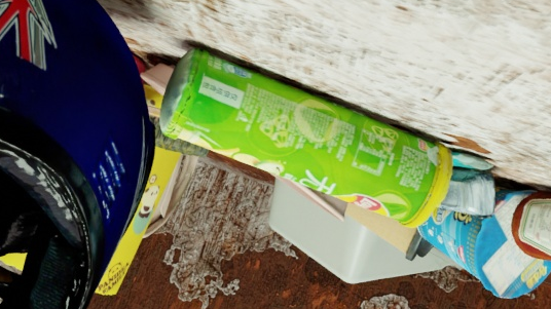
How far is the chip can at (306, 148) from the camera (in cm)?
71.9
